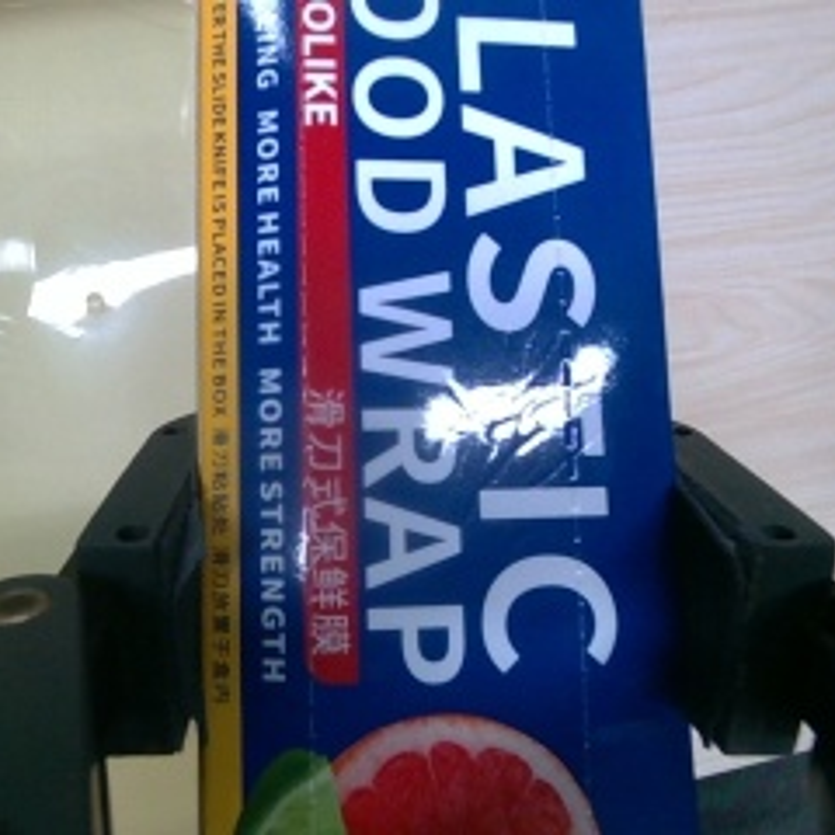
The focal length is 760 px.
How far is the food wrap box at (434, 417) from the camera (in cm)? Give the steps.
Real size: about 5.5 cm
Edges: (203, 419), (669, 415)
Apparent size = sqrt((669 - 203)^2 + (419 - 415)^2) = 466 px
Depth = focal length * real size / apparent size = 760 * 5.5 / 466 = 9.0 cm
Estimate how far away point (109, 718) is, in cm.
7.7
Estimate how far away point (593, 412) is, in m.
0.089
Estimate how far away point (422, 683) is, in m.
0.083
